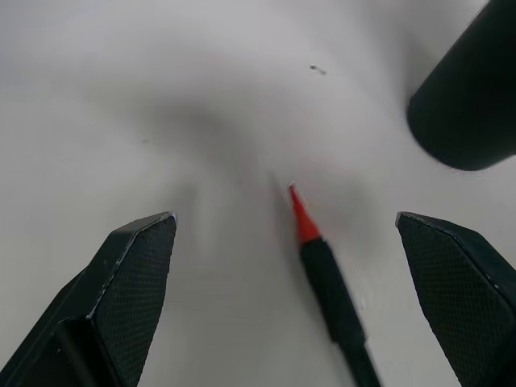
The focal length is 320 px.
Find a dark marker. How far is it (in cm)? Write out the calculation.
Location: (326, 282)
Edge pixels: (314, 294), (344, 282)
Apparent size = √((344 − 314)² + (294 − 282)²) = 32 px
True size ≈ 1.4 cm
Depth = focal length × true size ÷ apparent size = 320 × 1.4 ÷ 32 = 14.0 cm
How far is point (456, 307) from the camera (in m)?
0.071
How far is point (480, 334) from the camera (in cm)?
6.4
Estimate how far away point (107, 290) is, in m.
0.061
